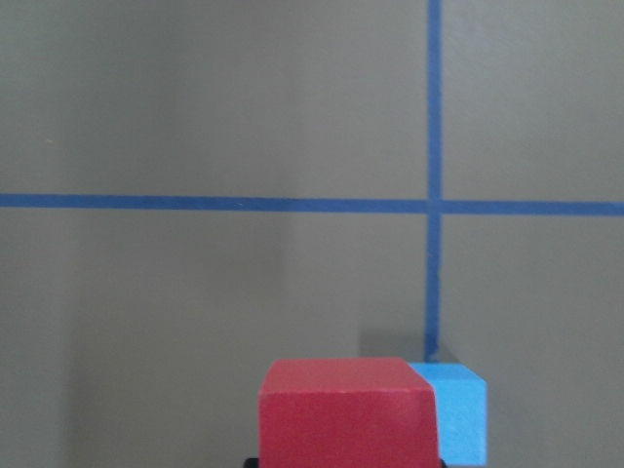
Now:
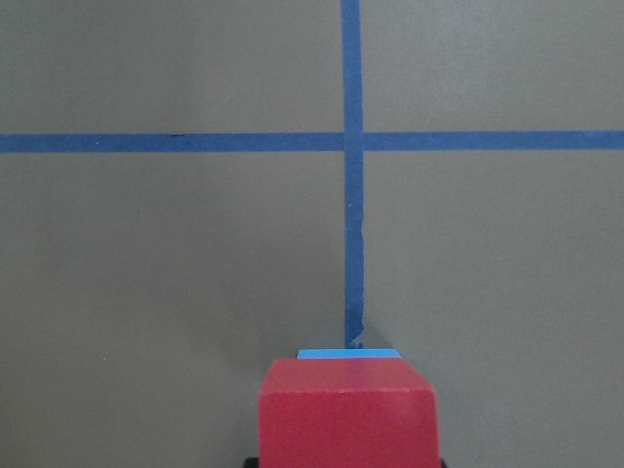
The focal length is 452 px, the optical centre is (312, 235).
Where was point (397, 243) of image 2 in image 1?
[466, 285]
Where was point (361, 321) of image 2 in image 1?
[437, 342]
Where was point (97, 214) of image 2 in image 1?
[241, 254]
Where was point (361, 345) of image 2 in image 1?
[436, 361]
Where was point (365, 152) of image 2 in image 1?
[443, 215]
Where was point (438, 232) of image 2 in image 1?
[498, 278]
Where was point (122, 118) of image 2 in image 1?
[261, 184]
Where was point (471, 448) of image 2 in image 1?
[520, 443]
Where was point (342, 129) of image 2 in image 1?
[426, 197]
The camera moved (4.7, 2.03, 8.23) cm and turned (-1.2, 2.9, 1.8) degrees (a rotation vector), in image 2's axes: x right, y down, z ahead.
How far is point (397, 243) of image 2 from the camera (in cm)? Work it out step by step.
Match in image 1: (466, 285)
Lens distortion: small
Corrected for the turn = (466, 285) rotated by (1.2, -2.9, -1.8) degrees = (442, 270)
Disparity in x = 442 - 397 = 45 px
Pixels from centre = 442 - 312 = 130 px
Depth = (focal length * move right - pixels from centre * move ahead) / disparity = (452 * 4.7 - 130 * 8.23) / 45 = (2124.4 - 1069.9) / 45 = 1054.5 / 45 = 23.4 cm
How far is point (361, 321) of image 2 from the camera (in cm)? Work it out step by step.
Match in image 1: (437, 342)
Lens distortion: small
Corrected for the turn = (437, 342) rotated by (1.2, -2.9, -1.8) degrees = (415, 327)
Disparity in x = 415 - 361 = 54 px
Pixels from centre = 415 - 312 = 103 px
Depth = (focal length * move right - pixels from centre * move ahead) / disparity = (452 * 4.7 - 103 * 8.23) / 54 = (2124.4 - 847.69) / 54 = 1276.71 / 54 = 23.6 cm
